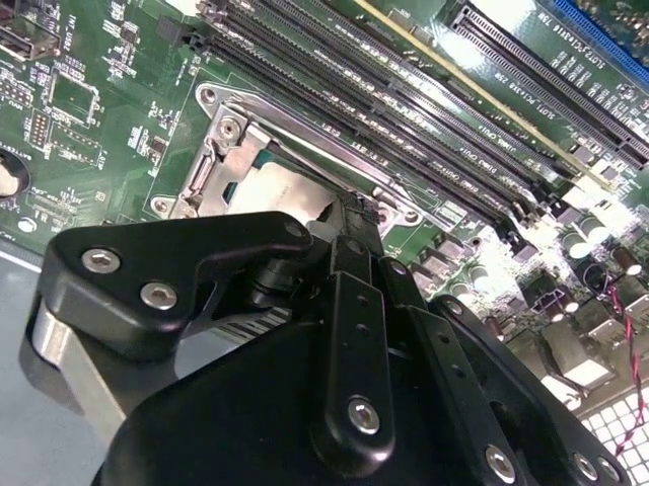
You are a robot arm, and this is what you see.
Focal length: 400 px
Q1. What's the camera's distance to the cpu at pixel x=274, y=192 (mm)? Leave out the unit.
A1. 161

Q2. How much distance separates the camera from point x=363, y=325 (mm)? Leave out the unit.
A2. 84

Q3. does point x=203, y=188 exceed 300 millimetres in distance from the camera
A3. no

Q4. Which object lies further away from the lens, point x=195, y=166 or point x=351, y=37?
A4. point x=195, y=166

